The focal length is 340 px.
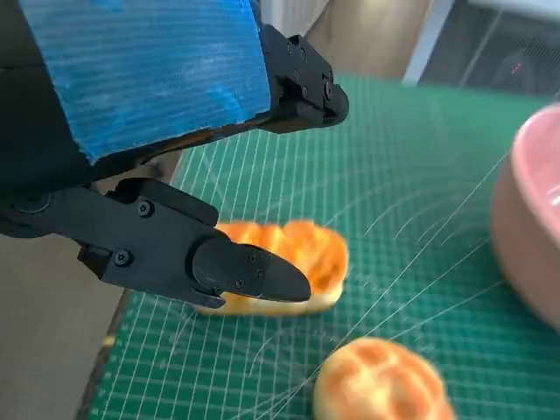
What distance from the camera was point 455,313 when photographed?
252mm

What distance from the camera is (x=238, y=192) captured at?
30.4cm

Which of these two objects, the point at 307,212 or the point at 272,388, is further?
the point at 307,212

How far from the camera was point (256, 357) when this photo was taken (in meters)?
0.223

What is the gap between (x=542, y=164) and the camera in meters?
0.273

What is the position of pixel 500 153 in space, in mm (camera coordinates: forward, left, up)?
(366, -238, 63)

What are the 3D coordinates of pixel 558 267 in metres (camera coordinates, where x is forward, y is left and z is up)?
(0.192, -0.158, -0.031)

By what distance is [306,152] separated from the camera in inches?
13.47

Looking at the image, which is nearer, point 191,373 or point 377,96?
point 191,373

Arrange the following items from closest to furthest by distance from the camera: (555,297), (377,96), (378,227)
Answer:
(555,297)
(378,227)
(377,96)

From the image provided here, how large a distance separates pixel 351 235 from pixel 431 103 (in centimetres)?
22.9

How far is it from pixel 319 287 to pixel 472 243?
161mm

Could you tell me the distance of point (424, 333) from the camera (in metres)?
0.242

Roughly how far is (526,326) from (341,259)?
0.504ft

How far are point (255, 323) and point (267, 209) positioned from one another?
0.324 ft

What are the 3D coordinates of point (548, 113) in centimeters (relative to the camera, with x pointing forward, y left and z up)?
(24.9, -19.8, 7.3)

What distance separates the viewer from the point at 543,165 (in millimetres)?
275

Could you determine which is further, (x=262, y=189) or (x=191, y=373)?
(x=262, y=189)

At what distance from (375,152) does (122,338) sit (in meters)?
0.278

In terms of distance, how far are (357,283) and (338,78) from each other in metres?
0.274

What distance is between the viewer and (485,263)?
0.281m

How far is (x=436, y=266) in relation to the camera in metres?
0.276

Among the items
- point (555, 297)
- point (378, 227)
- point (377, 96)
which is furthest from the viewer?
point (377, 96)
